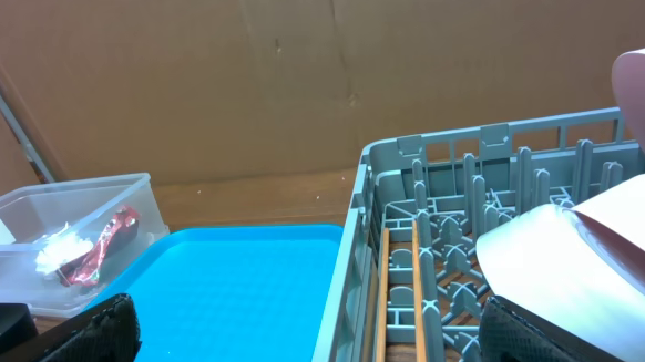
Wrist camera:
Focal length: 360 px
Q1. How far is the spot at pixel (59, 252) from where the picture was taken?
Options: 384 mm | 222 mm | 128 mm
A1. 384 mm

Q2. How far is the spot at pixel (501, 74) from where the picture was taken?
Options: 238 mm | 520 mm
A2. 520 mm

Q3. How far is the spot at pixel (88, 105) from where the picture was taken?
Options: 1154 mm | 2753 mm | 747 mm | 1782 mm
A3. 747 mm

